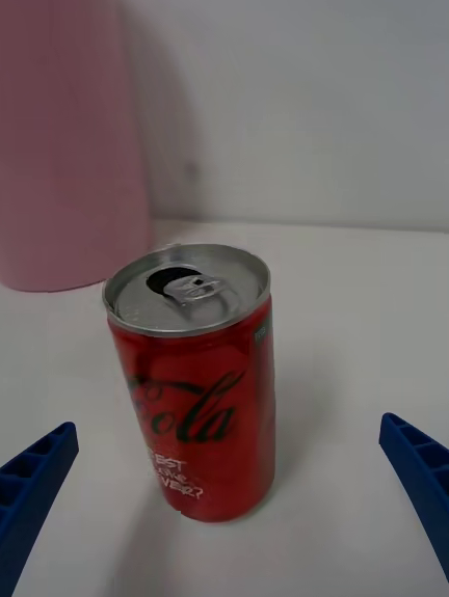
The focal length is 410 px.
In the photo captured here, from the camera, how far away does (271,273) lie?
1.079 ft

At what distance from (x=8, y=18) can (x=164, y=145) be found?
18.0 centimetres

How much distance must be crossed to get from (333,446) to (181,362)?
0.369ft

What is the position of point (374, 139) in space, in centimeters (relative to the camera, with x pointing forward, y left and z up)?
(34.8, -12.7, 13.4)

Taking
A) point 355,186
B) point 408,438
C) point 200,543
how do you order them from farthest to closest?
point 355,186 > point 200,543 > point 408,438

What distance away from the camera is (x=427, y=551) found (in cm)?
14.7

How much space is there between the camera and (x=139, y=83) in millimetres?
380

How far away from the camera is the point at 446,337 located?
247 millimetres

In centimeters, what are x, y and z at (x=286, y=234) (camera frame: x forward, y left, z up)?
(38.9, -5.8, 6.0)

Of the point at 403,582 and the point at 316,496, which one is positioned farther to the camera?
the point at 316,496

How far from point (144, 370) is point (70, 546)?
0.100m

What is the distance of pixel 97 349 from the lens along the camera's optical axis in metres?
0.267

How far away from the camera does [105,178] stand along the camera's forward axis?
31.7 cm

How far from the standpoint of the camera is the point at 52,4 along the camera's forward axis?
0.249 meters

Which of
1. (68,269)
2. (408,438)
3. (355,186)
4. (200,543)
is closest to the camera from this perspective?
(408,438)

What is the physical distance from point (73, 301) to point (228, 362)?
0.236 meters

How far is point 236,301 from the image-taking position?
0.394ft

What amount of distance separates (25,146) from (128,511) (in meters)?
0.239

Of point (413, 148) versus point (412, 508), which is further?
point (413, 148)

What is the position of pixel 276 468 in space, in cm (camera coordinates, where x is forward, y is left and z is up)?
(18.2, -2.4, -7.8)

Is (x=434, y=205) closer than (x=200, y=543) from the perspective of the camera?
No

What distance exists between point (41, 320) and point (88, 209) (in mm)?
91

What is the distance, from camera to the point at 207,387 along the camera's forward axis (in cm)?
11.8
